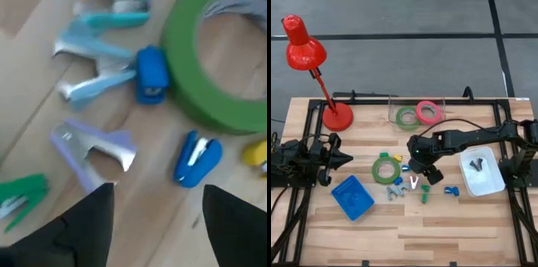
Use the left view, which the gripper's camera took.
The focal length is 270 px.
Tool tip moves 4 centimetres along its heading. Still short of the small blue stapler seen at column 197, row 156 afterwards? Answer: yep
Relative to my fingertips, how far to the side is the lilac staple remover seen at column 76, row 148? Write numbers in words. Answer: five centimetres left
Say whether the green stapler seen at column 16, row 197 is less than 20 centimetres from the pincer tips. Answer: yep
